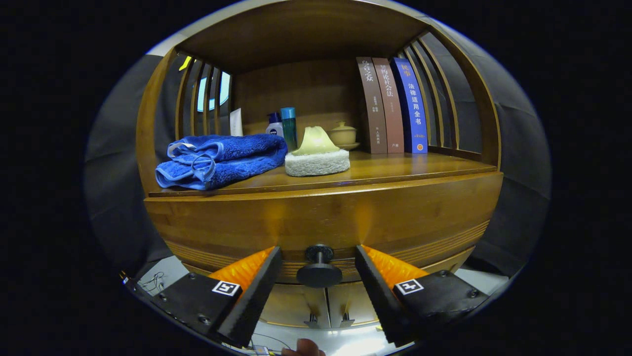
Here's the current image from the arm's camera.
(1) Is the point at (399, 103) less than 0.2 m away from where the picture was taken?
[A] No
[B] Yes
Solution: [A]
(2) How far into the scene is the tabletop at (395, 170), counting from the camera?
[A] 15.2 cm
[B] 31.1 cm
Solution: [A]
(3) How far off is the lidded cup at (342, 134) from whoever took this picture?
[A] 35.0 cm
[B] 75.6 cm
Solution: [A]
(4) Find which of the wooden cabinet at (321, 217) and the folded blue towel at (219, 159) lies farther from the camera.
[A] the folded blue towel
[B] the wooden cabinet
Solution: [A]
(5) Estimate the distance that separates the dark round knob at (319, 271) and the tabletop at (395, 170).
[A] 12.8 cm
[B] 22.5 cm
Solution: [A]
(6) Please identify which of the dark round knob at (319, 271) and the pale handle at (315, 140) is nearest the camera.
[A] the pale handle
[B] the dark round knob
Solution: [B]
